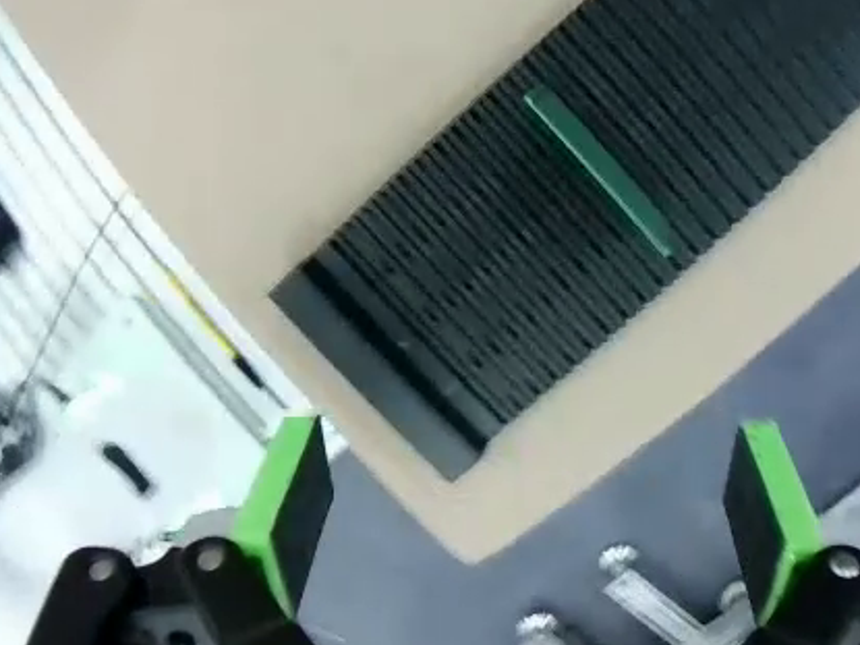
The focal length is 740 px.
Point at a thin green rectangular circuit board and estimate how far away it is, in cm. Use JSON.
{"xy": [599, 179], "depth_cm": 46.0}
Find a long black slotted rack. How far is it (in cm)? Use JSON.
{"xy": [796, 23], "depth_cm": 46.5}
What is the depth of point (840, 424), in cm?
146.3
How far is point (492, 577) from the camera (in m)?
1.478
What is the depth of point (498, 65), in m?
0.492
